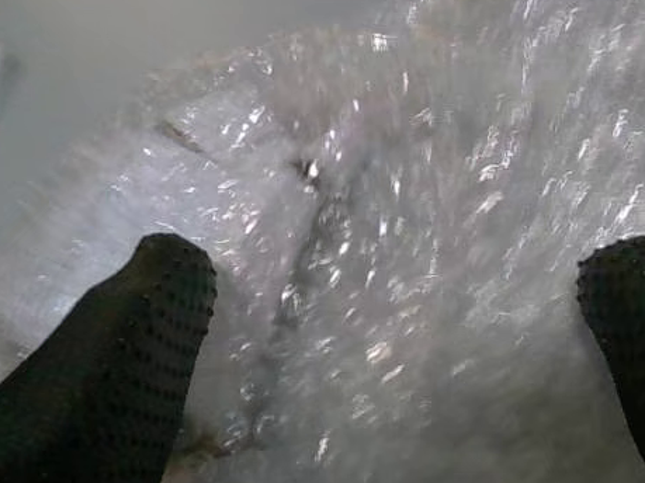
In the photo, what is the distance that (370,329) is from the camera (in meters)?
0.107

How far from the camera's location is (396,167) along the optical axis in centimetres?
12.1

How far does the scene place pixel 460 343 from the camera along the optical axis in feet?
0.327

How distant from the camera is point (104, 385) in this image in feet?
0.221

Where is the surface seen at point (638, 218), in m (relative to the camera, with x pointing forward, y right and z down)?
(0.103, 0.060, -0.004)

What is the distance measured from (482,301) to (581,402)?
2.3 centimetres

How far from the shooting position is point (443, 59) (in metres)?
0.128

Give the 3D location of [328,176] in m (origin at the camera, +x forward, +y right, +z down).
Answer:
(0.125, 0.001, -0.014)

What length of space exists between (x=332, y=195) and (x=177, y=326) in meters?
0.049

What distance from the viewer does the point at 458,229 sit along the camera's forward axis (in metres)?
0.110

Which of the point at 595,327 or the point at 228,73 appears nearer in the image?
the point at 595,327

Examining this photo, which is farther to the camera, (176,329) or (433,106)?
(433,106)

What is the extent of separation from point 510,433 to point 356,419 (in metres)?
0.026

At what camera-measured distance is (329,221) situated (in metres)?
0.121

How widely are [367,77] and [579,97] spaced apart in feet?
0.157

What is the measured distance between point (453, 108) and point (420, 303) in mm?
45

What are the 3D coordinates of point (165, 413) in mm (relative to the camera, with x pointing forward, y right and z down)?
(81, -22, 24)

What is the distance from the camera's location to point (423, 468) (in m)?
0.093

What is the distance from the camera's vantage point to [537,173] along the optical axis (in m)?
0.110
